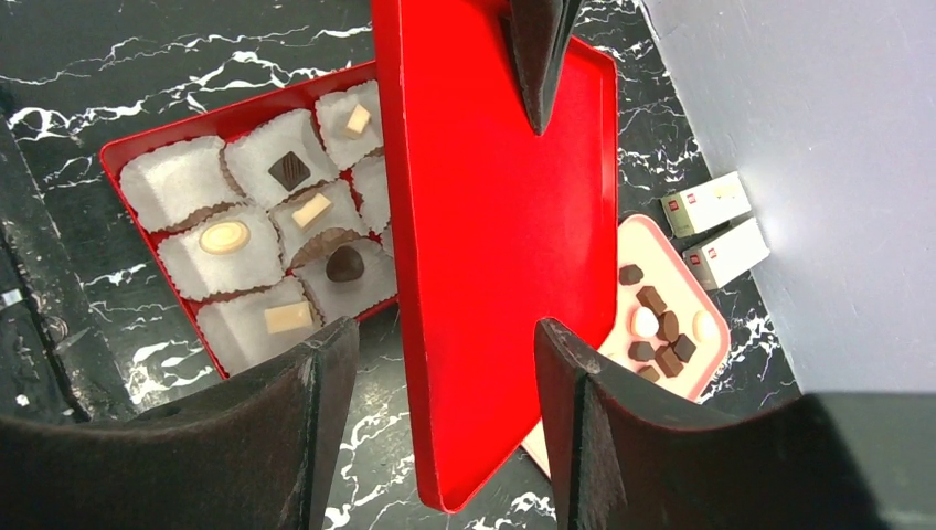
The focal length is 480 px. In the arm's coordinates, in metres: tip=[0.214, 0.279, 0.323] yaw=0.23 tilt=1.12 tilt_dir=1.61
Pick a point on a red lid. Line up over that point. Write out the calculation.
Red lid: at (504, 193)
Going straight down, the gripper lands at: (419, 333)
Offset right in the picture ~ 0.047 m
Offset up in the picture ~ 0.068 m
Picture right, in the arm's axes = (cos(yaw), sin(yaw)) = (cos(0.23), sin(0.23)) = (0.974, 0.228)
Picture up, in the arm's axes = (-sin(yaw), cos(yaw)) = (-0.228, 0.974)
Move = offset right * picture right + offset up * picture up = 0.047 * (0.974, 0.228) + 0.068 * (-0.228, 0.974) = (0.030, 0.077) m
Goal = tip + move = (0.214, 0.279) + (0.030, 0.077) = (0.244, 0.356) m
Distance to move = sqrt(0.030**2 + 0.077**2) = 0.083 m
Lined up already (within 0.02 m)? 0.083 >= 0.02, so no
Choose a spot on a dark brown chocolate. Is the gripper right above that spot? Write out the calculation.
Dark brown chocolate: at (346, 264)
Going straight down, the gripper lands at: (419, 333)
Offset right in the picture ~ 0.008 m, ignoring height (the point only appears left of the landing spot because of the viewpoint)
Offset up in the picture ~ 0.081 m
Picture right, in the arm's axes = (cos(yaw), sin(yaw)) = (cos(0.23), sin(0.23)) = (0.974, 0.228)
Picture up, in the arm's axes = (-sin(yaw), cos(yaw)) = (-0.228, 0.974)
Move = offset right * picture right + offset up * picture up = 0.008 * (0.974, 0.228) + 0.081 * (-0.228, 0.974) = (-0.011, 0.081) m
Goal = tip + move = (0.214, 0.279) + (-0.011, 0.081) = (0.203, 0.360) m
Distance to move = sqrt((-0.011)**2 + 0.081**2) = 0.082 m
Lined up (within 0.02 m)? 0.082 >= 0.02, so no
